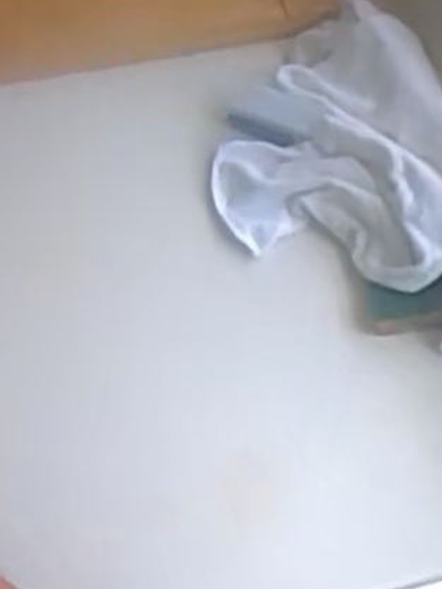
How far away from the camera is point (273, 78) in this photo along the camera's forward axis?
3.236 feet

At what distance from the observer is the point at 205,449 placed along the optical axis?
92.3cm

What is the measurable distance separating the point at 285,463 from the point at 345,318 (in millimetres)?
124

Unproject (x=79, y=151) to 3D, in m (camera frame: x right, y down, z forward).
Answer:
(-0.123, -0.124, 0.970)

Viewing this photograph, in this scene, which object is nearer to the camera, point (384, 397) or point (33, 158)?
point (384, 397)

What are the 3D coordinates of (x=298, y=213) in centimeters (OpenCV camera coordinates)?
(6.3, -6.6, 91.9)

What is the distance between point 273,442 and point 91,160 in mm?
286

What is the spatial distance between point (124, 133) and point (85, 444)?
0.266m

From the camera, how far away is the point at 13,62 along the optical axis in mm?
988

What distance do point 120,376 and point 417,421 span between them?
246 mm

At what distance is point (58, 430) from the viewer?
94.7 centimetres

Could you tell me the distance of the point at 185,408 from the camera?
0.933m

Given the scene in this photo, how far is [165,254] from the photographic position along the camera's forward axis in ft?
3.119

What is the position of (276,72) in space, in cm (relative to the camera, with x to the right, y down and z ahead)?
(4.9, -19.6, 98.8)

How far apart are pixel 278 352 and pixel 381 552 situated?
17.2cm

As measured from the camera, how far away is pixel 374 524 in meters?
0.874

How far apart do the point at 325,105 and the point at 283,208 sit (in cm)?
9.4

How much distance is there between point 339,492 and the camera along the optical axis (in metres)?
0.887

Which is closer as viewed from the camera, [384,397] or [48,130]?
[384,397]

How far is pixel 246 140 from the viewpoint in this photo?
0.952m
